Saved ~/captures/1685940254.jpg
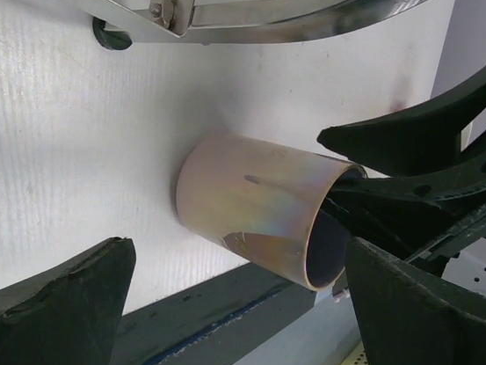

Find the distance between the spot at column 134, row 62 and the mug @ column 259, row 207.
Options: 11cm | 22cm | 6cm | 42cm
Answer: 11cm
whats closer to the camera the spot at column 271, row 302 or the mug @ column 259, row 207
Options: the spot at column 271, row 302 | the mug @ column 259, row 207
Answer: the mug @ column 259, row 207
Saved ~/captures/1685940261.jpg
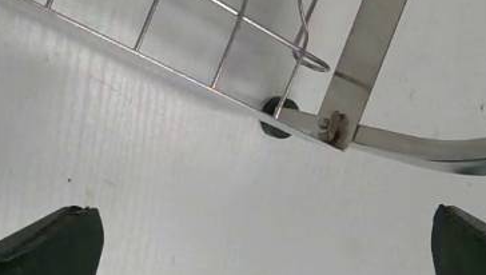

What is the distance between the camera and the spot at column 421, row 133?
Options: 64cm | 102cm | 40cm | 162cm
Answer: 40cm
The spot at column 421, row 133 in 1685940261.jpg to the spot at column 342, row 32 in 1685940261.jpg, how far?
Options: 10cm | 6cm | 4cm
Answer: 10cm
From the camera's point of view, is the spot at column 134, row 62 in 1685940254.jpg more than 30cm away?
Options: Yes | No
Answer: No
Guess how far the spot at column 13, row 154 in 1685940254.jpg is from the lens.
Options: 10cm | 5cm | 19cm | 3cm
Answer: 19cm
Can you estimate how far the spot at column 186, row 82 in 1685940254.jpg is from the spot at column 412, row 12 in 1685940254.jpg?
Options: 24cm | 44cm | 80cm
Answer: 44cm
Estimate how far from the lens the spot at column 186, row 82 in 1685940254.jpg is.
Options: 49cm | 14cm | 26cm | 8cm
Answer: 26cm
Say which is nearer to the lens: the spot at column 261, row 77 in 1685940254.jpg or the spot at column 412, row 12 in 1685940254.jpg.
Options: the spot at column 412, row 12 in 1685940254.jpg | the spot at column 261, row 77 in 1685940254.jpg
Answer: the spot at column 261, row 77 in 1685940254.jpg
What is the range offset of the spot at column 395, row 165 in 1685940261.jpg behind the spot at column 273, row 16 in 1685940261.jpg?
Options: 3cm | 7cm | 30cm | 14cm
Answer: 7cm
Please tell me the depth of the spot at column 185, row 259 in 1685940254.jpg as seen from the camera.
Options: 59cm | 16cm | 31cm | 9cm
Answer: 31cm
